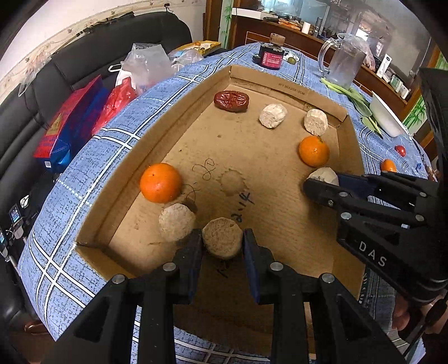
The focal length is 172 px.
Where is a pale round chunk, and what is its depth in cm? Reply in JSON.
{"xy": [223, 240], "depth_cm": 10.7}
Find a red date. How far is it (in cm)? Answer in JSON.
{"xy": [231, 101], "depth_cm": 18.9}
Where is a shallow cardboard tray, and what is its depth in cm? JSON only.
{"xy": [283, 85], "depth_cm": 21.5}
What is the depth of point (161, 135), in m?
0.15
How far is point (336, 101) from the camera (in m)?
0.28
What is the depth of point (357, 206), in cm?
8.3
